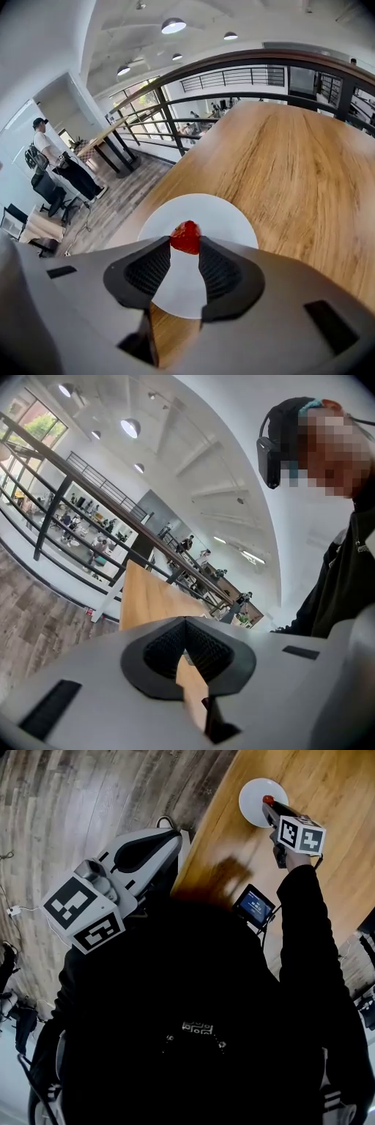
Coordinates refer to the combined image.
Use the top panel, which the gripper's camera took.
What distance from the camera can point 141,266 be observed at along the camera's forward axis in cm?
6.2

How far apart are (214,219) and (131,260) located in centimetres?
10.2

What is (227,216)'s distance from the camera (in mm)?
126

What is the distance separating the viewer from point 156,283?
0.073 m

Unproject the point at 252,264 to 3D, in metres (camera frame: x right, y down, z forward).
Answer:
(0.046, 0.054, 0.062)

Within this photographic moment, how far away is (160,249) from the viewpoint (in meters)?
0.079

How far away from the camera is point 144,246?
72mm

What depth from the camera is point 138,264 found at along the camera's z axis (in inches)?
2.39

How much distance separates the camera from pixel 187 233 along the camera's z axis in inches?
3.93

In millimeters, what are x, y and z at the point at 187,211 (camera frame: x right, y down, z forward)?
(1, 32, 146)

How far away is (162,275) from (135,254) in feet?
0.129

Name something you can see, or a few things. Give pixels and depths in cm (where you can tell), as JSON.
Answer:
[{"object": "small red strawberry", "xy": [186, 237], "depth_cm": 9.9}, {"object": "wooden table", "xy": [316, 168]}, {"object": "round white plate", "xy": [225, 219], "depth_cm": 12.7}, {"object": "railing", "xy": [243, 74]}]

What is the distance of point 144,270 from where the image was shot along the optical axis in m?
0.064

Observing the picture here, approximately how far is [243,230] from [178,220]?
8.2 centimetres
